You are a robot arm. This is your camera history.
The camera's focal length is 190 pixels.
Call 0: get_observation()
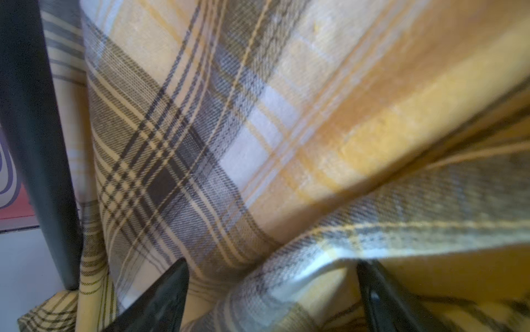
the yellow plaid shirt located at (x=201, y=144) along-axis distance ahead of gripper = 2.7 centimeters
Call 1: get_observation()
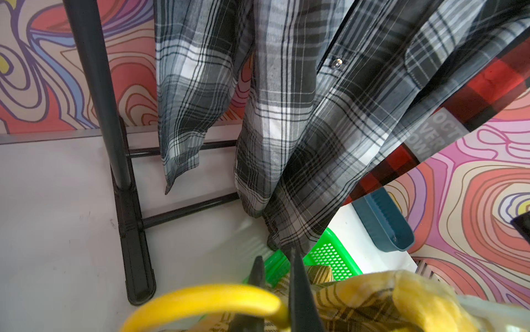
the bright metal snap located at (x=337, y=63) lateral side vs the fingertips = right
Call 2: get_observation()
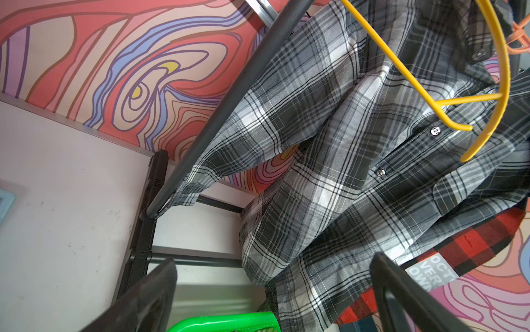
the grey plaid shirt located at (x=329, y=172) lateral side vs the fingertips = right
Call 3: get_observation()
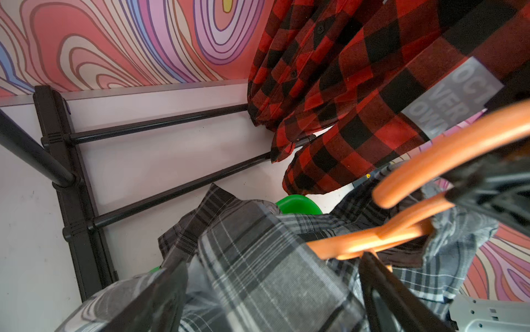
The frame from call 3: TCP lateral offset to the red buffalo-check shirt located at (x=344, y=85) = right by 12.5 centimeters
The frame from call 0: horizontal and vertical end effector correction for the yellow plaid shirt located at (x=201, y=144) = left by 3.4 centimeters / up by 5.3 centimeters
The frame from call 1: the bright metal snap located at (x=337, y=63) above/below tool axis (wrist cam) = up by 8.8 centimeters
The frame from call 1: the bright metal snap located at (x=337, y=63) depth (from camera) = 23.0 centimeters
